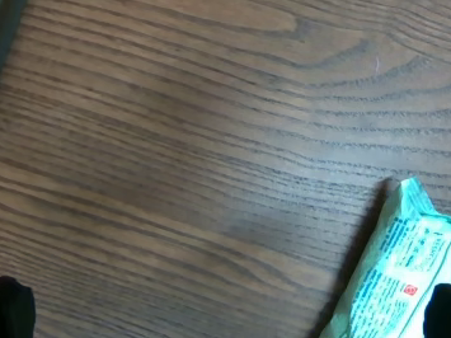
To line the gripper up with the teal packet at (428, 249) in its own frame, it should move 9 cm to the right and 5 cm down.
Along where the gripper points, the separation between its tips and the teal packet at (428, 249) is 8 cm.
